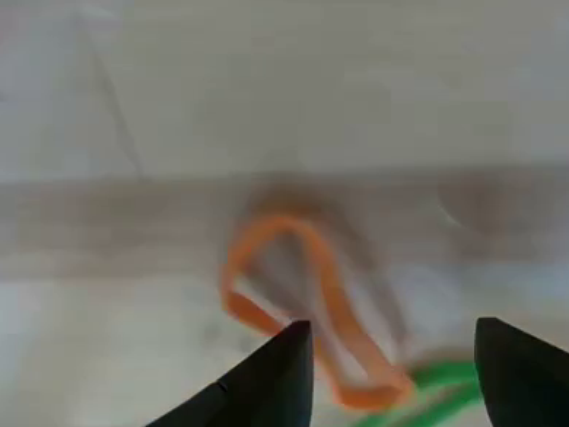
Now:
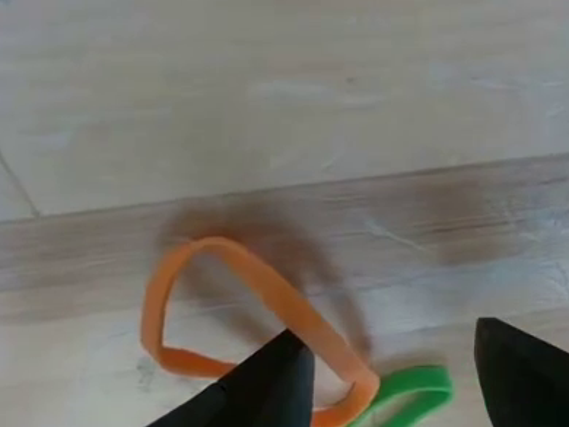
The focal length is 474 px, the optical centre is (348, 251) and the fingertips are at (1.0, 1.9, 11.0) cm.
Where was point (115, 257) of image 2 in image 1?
[203, 221]
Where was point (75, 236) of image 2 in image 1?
[171, 199]
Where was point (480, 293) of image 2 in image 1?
[522, 291]
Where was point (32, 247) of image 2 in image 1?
[133, 205]
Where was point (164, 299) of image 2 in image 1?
[238, 267]
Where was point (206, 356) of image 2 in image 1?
[272, 317]
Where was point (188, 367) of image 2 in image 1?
[259, 325]
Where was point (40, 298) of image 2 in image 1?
[130, 254]
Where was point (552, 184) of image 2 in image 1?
out of view
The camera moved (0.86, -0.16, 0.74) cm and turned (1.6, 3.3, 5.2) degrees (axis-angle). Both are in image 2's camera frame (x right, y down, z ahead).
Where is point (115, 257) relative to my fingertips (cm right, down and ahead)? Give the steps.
Match in image 1: (203, 221)
Lens distortion: small
Corrected for the turn = (203, 221) rotated by (-1.6, -3.3, -5.2) degrees = (171, 249)
Parallax in x = 171 - 115 = 56 px
Pixels from centre = 171 - 348 = -177 px
Depth = (focal length * move right - pixels from centre * move ahead) / parallax = (474 * 0.86 - (-177) * 0.74) / 56 = (407.64 - (-130.98)) / 56 = 538.62 / 56 = 9.6 cm
Right of the camera = (x - centre x) * depth / focal length = (115 - 348) * 9.6 / 474 = -4.7 cm
Down from the camera = (y - centre y) * depth / focal length = (257 - 251) * 9.6 / 474 = 0.1 cm
Offset = (right, down, depth) - fingertips = (-4.7, 0.1, 9.6) - (1.0, 1.9, 11.0) = (-5.7, -1.8, -1.4) cm
Would the fingertips close on that exact spot? no
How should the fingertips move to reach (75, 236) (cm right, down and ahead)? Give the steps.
Match in image 1: (171, 199)
Lens distortion: small
Corrected for the turn = (171, 199) rotated by (-1.6, -3.3, -5.2) degrees = (136, 229)
Parallax in x = 136 - 75 = 61 px
Pixels from centre = 136 - 348 = -212 px
Depth = (focal length * move right - pixels from centre * move ahead) / parallax = (474 * 0.86 - (-212) * 0.74) / 61 = (407.64 - (-156.88)) / 61 = 564.52 / 61 = 9.3 cm
Right of the camera = (x - centre x) * depth / focal length = (75 - 348) * 9.3 / 474 = -5.4 cm
Down from the camera = (y - centre y) * depth / focal length = (236 - 251) * 9.3 / 474 = -0.3 cm
Offset = (right, down, depth) - fingertips = (-5.4, -0.3, 9.3) - (1.0, 1.9, 11.0) = (-6.4, -2.2, -1.7) cm
Would the fingertips close on that exact spot? no
